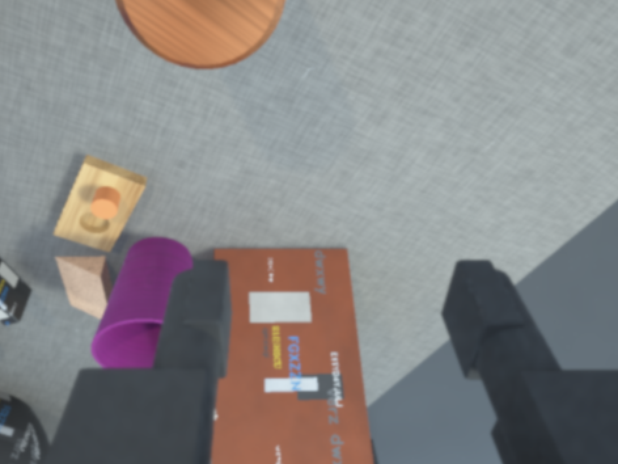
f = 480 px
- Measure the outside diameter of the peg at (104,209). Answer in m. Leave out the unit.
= 0.020
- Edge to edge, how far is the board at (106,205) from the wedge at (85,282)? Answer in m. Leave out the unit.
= 0.019
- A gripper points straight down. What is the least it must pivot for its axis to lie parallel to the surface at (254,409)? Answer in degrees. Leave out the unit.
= 23
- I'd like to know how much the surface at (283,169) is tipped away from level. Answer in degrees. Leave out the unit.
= 0
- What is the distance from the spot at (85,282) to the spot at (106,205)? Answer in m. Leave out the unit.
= 0.112
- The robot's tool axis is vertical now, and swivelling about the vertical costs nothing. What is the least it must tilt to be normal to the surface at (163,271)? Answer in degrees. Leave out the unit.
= 82
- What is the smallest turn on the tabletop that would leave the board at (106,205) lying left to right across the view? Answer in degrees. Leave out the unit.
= 56
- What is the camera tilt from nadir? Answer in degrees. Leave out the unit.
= 45
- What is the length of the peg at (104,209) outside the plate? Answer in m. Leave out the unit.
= 0.016
